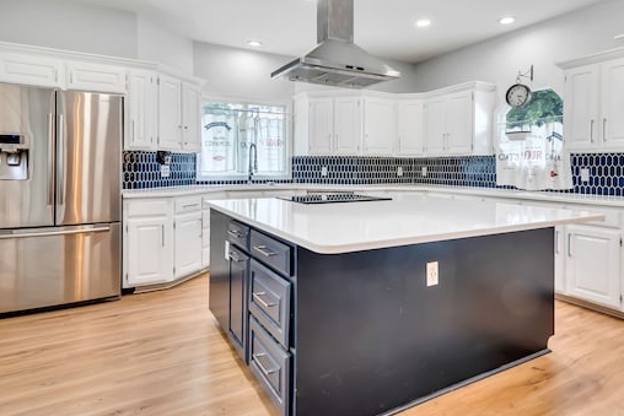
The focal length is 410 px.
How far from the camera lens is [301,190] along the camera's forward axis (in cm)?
527

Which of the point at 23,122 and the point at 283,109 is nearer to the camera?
the point at 23,122

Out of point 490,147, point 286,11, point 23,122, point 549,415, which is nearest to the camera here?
point 549,415

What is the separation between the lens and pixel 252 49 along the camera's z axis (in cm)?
530

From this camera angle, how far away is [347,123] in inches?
212

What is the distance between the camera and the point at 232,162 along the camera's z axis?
544 cm

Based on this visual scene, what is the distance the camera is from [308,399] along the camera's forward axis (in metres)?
1.78

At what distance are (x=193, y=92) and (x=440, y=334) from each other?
378cm

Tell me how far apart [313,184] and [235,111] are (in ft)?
4.68

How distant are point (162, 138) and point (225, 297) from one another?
2.18 metres

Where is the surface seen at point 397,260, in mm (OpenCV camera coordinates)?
(402, 246, 1922)

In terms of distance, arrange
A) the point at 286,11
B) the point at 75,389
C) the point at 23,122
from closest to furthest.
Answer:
the point at 75,389, the point at 23,122, the point at 286,11

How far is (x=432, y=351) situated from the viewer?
2.07 metres

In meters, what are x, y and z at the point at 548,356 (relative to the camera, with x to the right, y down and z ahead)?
(1.45, 0.91, 2.49)

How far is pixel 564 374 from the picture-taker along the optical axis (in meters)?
2.27

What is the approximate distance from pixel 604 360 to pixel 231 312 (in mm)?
2306

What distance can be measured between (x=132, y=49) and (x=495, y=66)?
4028mm

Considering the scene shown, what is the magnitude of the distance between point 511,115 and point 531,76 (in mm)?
482

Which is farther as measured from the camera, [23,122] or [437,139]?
[437,139]

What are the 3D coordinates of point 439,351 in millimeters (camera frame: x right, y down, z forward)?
(647, 726, 2089)

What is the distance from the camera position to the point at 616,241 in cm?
304

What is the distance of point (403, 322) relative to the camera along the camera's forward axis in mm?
1966

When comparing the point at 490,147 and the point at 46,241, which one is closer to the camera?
the point at 46,241
